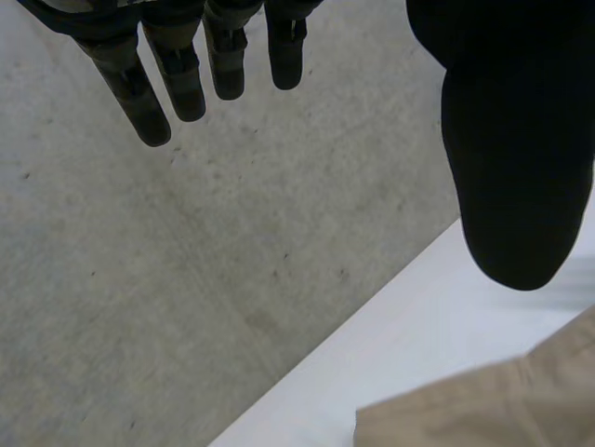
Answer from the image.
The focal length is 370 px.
the surface at 395,413 vs the surface at 34,304 farther: surface at 34,304
lens-to-surface at 352,151 distance (centimetres): 75.7
the surface at 22,44 camera distance (centimetres): 55.1
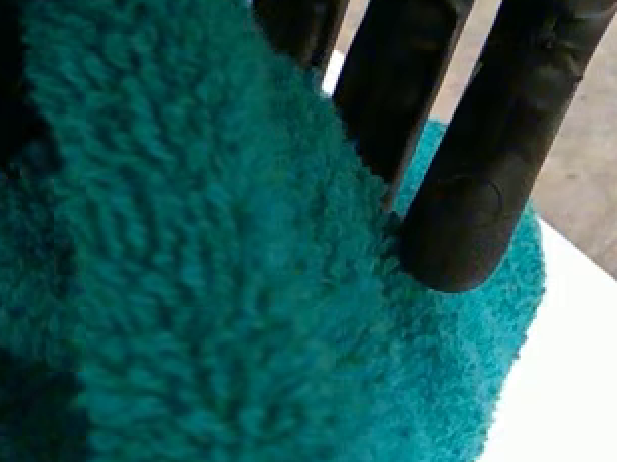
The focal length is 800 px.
the surface at 567,125 vs the surface at 589,410 farther: surface at 567,125
lens-to-surface at 607,380 distance (centimetres): 33.0
the surface at 579,163 camera distance (centimetres): 61.7
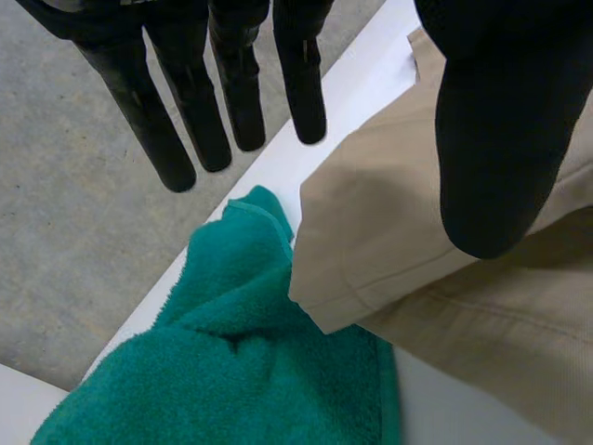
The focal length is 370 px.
the green towel @ 230,372 vs the surface at 157,199 farther: surface at 157,199
lens-to-surface at 364,354 distance (centimetres): 19.9
the surface at 136,171 camera distance (centimetres): 52.7
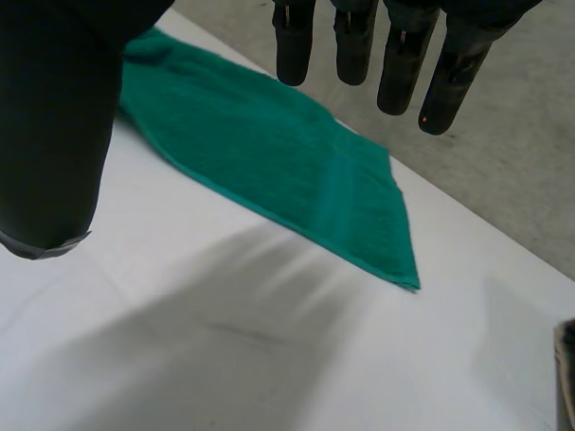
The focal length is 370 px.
the surface at 353,160 vs the towel @ 262,152 farther: surface at 353,160
lens-to-surface at 514,277 distance (centimetres): 43.7
the surface at 473,393 camera distance (centimetres): 23.4
